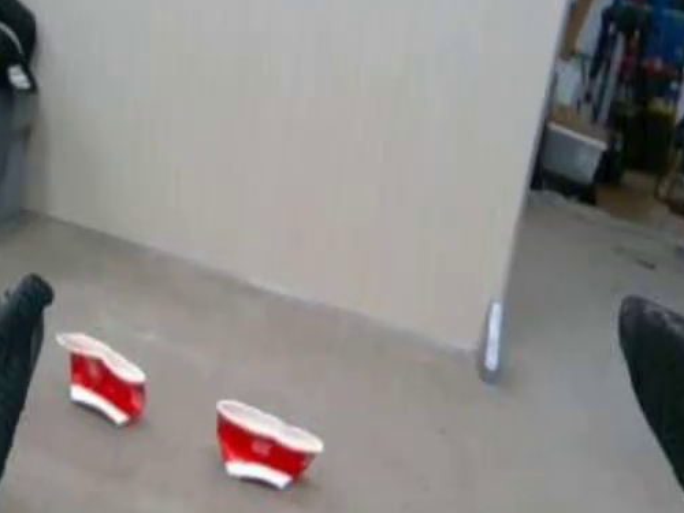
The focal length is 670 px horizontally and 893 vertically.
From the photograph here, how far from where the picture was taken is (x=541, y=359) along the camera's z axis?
175.8cm

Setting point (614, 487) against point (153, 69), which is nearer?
point (614, 487)

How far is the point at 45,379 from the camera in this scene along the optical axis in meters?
1.037

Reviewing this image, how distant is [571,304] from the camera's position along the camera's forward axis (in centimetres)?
229.0

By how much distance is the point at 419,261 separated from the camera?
63.97 inches

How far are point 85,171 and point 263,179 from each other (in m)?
0.445

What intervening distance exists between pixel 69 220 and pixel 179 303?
42.4 cm

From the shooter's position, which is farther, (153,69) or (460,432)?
(153,69)

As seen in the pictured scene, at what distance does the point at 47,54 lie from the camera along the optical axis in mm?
1577

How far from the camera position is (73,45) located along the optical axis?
1.573 meters

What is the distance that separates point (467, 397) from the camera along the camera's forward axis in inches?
56.15

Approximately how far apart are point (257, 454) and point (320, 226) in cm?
72.9

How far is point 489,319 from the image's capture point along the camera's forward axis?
63.22 inches

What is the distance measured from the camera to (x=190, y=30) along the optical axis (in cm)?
155.8

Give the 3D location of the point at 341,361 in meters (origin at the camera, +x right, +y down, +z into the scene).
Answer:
(-0.004, 0.169, 1.409)

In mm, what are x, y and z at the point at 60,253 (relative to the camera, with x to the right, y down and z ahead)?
(-646, -4, 1495)

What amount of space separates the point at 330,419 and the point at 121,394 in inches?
14.96

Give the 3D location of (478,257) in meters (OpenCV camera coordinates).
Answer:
(0.316, 0.007, 1.616)

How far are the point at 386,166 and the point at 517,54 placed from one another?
33.6 centimetres

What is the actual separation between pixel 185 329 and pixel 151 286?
181 mm

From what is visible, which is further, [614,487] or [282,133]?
[282,133]
